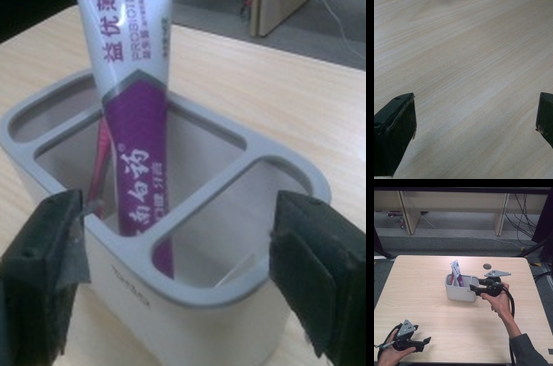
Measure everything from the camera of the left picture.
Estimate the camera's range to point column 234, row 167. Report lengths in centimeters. 15.3 centimeters
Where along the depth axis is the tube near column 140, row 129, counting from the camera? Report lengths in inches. 6.8 inches
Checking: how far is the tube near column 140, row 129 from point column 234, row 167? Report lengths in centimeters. 4.6 centimeters
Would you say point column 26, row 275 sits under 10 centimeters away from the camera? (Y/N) Y
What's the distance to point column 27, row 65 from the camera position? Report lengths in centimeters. 45.4 centimeters
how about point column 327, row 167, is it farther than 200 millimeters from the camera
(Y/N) Y
